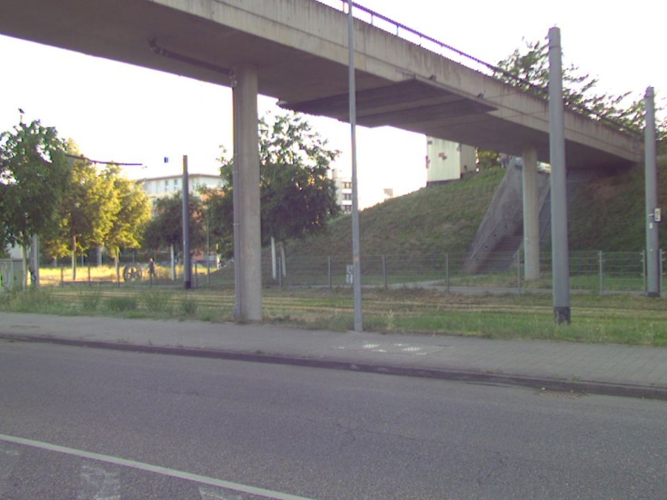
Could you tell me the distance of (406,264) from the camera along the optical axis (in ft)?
131

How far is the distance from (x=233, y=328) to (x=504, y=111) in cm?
1428

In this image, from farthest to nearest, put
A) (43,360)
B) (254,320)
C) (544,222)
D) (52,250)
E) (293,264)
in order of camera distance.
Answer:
(52,250), (293,264), (544,222), (254,320), (43,360)

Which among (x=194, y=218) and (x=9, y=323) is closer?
(x=9, y=323)

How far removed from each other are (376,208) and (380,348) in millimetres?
35036

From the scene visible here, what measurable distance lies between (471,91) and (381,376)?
15.4 meters

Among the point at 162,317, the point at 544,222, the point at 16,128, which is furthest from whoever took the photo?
the point at 544,222

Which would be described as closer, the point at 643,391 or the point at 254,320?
the point at 643,391

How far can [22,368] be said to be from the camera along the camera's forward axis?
10.5m

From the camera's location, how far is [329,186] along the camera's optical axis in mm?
32766

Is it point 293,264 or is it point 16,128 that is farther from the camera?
point 293,264

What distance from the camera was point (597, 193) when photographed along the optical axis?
39.1 meters

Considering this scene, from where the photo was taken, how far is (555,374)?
9.79 m

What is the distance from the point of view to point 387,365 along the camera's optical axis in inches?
414

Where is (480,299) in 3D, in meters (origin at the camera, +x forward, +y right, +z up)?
(25.34, 4.87, -1.60)

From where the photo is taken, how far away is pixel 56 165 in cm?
2297

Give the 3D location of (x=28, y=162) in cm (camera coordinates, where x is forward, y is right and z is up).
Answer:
(2400, -1029, 289)

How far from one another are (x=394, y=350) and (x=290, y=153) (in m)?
23.4

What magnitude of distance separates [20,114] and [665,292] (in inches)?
911

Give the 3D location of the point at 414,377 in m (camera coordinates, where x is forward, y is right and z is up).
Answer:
(10.17, 1.07, -1.68)

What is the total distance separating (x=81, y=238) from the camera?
5408cm

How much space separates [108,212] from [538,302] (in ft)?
123

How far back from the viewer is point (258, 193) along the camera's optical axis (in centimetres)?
1726
